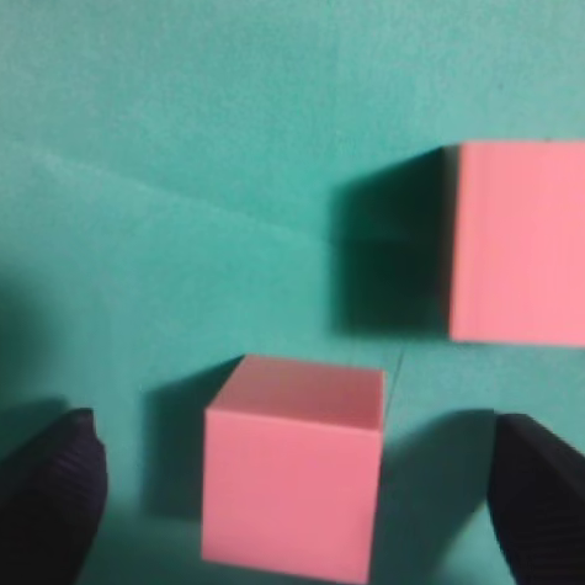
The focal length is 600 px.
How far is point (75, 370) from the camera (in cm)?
14.2
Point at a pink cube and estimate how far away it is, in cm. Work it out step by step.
Position in the image: (292, 452)
Opposite edges: (205, 458), (377, 477)
Span in the image = √((377 − 205)² + (477 − 458)²) = 173 px
Real span ≈ 3.0 cm
Distance from the camera = focal length × real span / span in the image = 600 × 3.0 / 173 = 10.4 cm
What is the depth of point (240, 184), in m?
0.127
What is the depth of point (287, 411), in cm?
10.6
